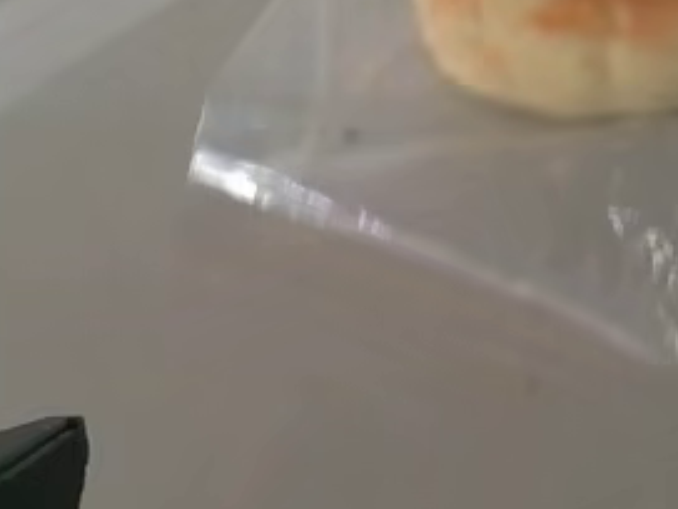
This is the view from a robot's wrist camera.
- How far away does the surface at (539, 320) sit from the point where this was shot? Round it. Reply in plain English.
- Seen from the camera, the surface at (539, 320) lies at a depth of 20 centimeters.
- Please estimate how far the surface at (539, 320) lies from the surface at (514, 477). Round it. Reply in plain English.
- The distance from the surface at (539, 320) to the surface at (514, 477) is 4 centimeters.
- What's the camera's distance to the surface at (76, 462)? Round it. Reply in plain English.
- The distance from the camera to the surface at (76, 462) is 10 centimeters.
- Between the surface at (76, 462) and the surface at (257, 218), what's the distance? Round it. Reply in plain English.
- Between the surface at (76, 462) and the surface at (257, 218), the distance is 15 centimeters.
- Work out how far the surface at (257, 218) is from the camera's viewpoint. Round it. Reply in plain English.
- Measured from the camera, the surface at (257, 218) is 25 centimeters away.
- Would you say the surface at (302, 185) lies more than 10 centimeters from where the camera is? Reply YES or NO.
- YES
